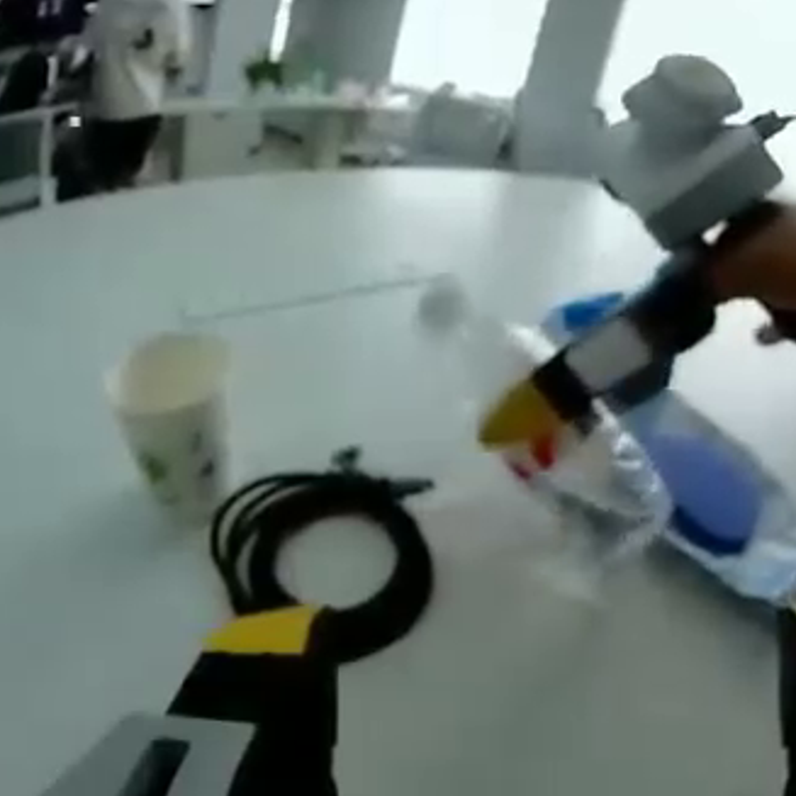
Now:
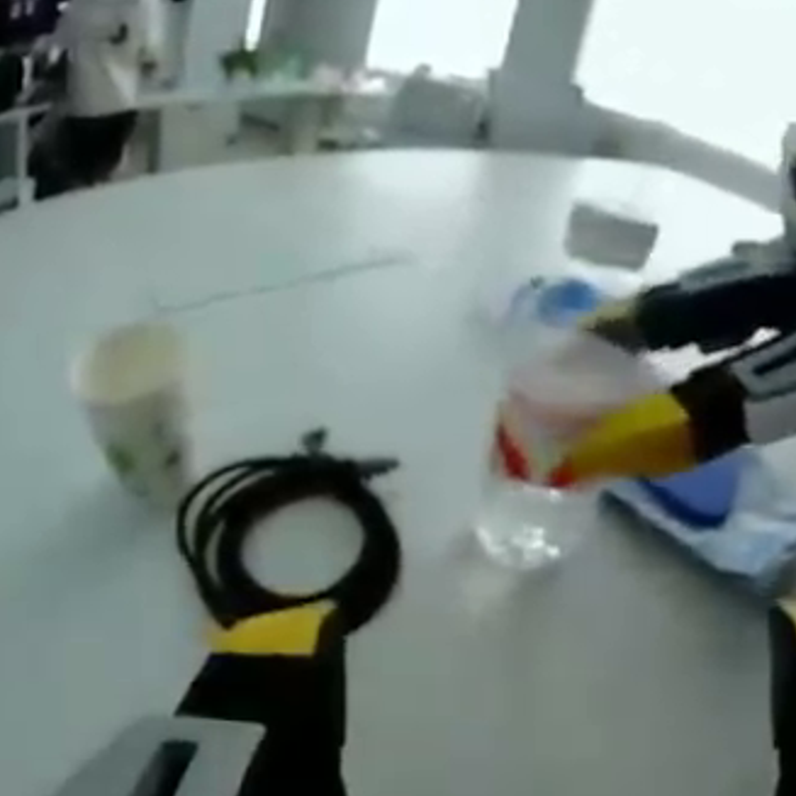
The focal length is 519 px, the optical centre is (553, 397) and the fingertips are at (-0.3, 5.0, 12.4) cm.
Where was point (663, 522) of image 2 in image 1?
[687, 548]
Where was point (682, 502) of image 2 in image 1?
[704, 528]
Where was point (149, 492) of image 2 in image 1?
[180, 502]
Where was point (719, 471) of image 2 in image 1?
[739, 496]
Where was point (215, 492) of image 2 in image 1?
[247, 505]
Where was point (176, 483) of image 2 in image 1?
[210, 494]
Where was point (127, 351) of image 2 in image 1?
[167, 360]
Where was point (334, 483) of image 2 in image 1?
[366, 501]
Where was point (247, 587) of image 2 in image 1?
[279, 600]
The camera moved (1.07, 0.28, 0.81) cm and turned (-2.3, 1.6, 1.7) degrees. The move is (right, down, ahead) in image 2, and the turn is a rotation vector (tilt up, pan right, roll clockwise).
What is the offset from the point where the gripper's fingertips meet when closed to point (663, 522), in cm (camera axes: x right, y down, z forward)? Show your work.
Match in image 1: (687, 548)
Lens distortion: too large to triangulate
Depth ≈ 28.5 cm
Right of the camera ≈ 6.2 cm
Down from the camera ≈ 7.1 cm
Offset = (right, down, depth) - fingertips = (6.2, 7.1, 28.5) - (-0.3, 5.0, 12.4) = (6.5, 2.1, 16.1) cm
If I closed now, would that point be between the fingertips? no
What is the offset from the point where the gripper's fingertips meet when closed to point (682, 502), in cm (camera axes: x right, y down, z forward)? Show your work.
Match in image 1: (704, 528)
Lens distortion: too large to triangulate
Depth ≈ 29.7 cm
Right of the camera ≈ 7.7 cm
Down from the camera ≈ 6.2 cm
Offset = (right, down, depth) - fingertips = (7.7, 6.2, 29.7) - (-0.3, 5.0, 12.4) = (8.0, 1.2, 17.3) cm
If I closed now, would that point be between the fingertips? no
